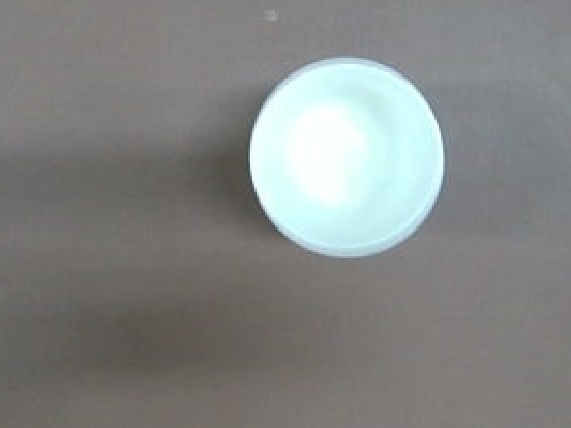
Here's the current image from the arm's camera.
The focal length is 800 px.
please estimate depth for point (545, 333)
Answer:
39.7 centimeters
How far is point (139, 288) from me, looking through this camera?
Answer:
40.5 centimeters
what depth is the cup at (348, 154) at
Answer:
38.4 centimeters
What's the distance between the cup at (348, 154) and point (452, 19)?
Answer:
8.2 centimeters
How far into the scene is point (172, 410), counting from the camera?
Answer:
41.0 centimeters
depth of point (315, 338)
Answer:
40.3 centimeters
